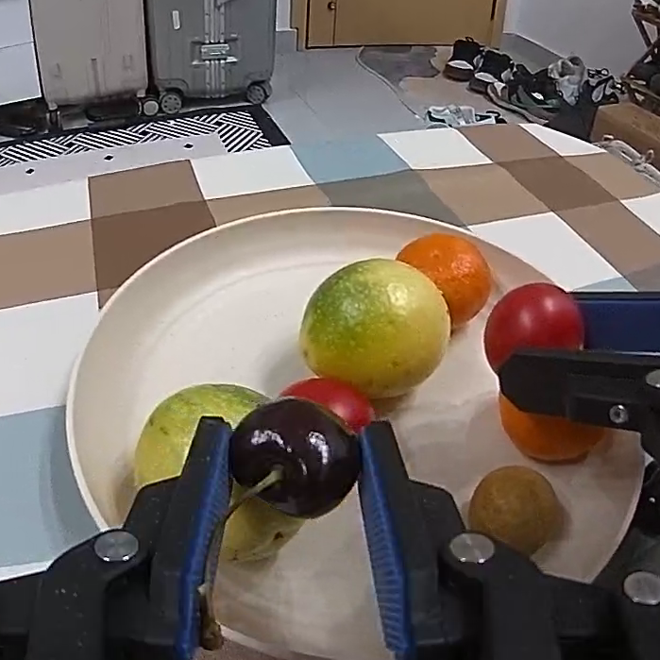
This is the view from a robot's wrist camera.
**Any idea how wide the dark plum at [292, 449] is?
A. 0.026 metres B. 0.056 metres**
A.

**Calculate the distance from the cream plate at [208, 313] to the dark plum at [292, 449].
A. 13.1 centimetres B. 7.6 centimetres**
A.

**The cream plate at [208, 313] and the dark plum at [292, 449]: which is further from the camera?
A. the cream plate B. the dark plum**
A.

